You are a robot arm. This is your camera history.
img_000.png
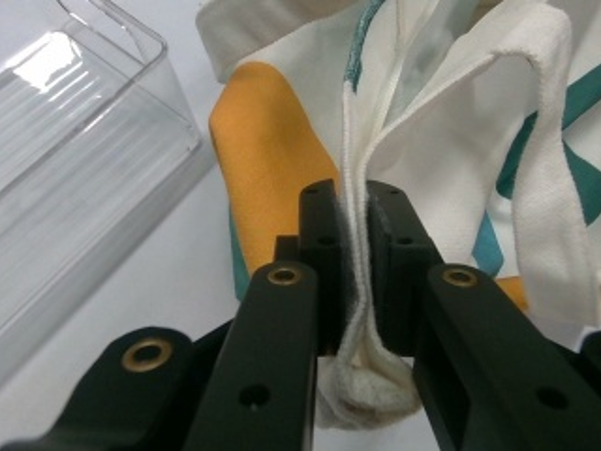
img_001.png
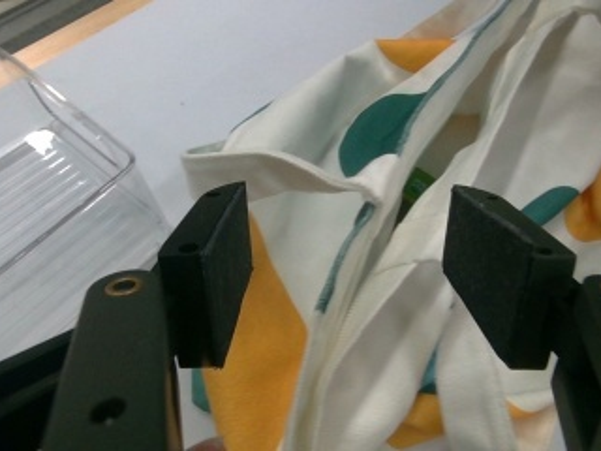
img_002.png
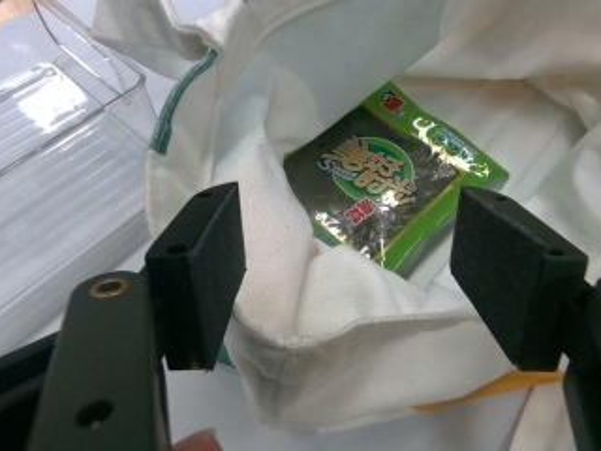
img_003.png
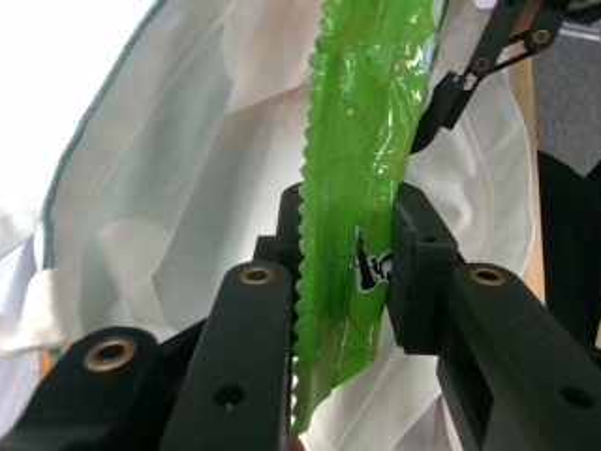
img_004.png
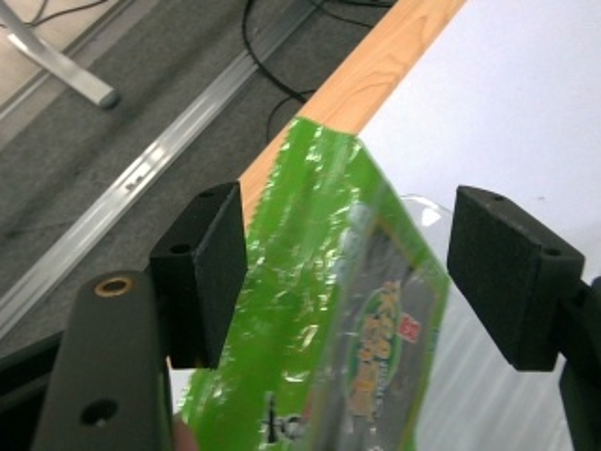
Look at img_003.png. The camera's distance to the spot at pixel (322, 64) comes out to 3 inches.
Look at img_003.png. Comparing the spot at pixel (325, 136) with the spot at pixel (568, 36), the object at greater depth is the spot at pixel (568, 36).
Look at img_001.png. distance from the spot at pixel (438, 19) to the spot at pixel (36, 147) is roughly 13 inches
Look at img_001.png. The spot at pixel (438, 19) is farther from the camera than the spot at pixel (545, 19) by 2 inches.
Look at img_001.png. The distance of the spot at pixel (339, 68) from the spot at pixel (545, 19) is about 5 inches.
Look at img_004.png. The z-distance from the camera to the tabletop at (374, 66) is 14 inches.
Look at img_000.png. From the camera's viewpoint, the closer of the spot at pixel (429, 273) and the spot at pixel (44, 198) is the spot at pixel (429, 273).
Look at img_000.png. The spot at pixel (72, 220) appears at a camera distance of 10 inches.
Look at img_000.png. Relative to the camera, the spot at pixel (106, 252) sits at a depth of 10 inches.
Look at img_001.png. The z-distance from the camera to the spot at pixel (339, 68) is 11 inches.
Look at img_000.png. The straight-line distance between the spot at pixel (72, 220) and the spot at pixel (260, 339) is 9 inches.
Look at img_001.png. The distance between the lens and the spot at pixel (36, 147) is 13 inches.
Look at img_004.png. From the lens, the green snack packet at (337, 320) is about 5 inches away.
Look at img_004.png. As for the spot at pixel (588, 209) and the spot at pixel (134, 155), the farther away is the spot at pixel (134, 155).
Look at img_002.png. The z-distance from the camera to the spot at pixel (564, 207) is 9 inches.
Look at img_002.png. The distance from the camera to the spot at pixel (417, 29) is 9 inches.
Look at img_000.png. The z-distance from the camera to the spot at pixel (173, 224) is 10 inches.
